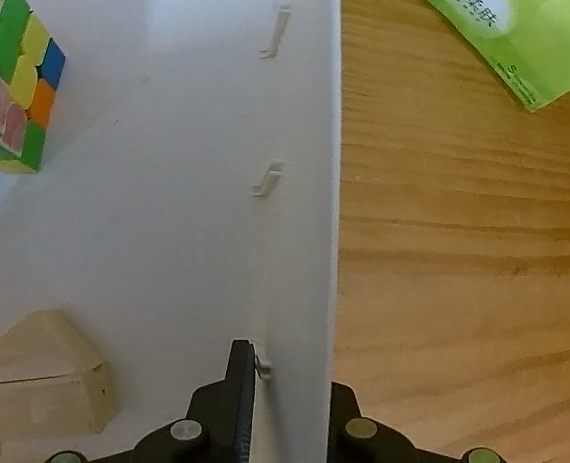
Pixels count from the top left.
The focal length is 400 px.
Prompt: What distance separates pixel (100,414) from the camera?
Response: 116 mm

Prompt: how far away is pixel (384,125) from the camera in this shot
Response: 163 mm

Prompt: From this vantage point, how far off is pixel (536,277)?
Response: 167 mm

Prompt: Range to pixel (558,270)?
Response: 170 mm

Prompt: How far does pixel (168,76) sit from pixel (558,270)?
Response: 206 mm

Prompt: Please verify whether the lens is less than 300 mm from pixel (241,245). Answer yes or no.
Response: Yes

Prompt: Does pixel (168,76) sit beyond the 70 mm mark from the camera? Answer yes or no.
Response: Yes

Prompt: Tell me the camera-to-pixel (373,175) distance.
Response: 159 mm

